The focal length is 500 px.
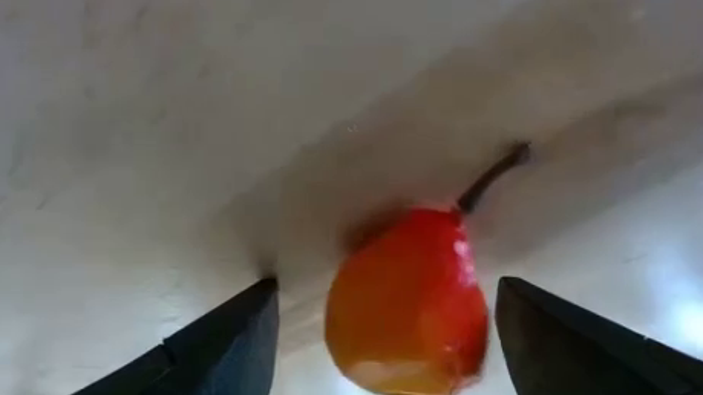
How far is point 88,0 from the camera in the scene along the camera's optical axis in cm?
5.7

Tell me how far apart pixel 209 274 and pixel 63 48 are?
55 mm

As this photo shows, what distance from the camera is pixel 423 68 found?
70mm

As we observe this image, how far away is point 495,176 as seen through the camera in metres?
0.091

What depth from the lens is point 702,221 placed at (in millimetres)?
113

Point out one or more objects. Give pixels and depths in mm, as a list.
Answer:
- red-orange pear (409, 303): 87 mm

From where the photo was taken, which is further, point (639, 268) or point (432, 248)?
point (639, 268)

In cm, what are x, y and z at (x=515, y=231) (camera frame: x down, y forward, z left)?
(0.7, 10.6, -3.5)

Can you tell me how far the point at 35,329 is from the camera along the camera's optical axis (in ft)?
0.369

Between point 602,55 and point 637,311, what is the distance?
108 mm

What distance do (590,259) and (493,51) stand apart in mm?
73

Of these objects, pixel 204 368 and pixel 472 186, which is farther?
pixel 472 186

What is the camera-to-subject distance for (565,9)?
66 mm

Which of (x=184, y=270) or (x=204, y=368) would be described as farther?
(x=184, y=270)

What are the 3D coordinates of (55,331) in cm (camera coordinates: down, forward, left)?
(3.1, 11.4, 6.9)

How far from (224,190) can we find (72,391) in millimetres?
102

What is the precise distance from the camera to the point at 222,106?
0.071 meters

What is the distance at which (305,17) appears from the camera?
0.062 m
